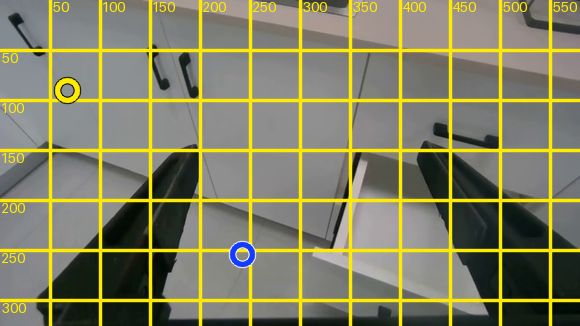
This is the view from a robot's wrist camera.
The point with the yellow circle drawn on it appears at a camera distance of 828 mm.
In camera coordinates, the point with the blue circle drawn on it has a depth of 985 mm.
